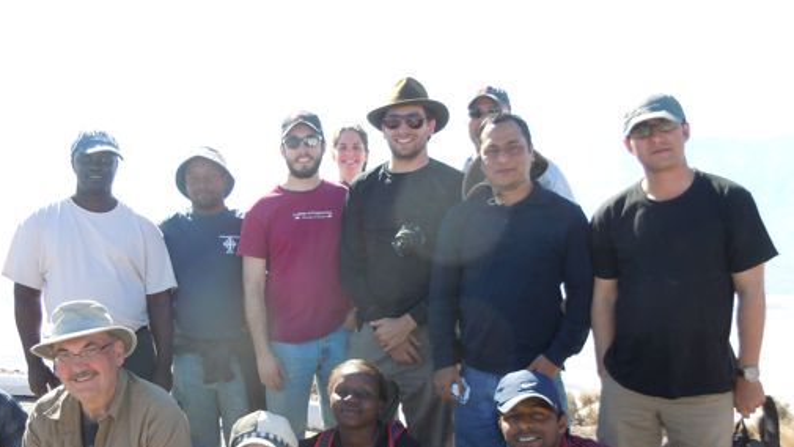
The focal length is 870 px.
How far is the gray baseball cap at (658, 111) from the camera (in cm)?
272.0
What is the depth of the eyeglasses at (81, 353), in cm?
263.0
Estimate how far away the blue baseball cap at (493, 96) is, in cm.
360.0
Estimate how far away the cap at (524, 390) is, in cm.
244.0
